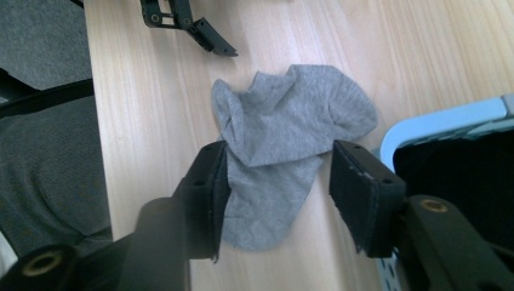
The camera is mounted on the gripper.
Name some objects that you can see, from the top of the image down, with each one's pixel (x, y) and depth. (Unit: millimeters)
gray cloth: [44, 45]; 1081 mm
light blue plastic basket: [474, 120]; 131 mm
gray cloth: [275, 131]; 207 mm
gray cloth: [52, 186]; 316 mm
gray office chair: [52, 187]; 316 mm

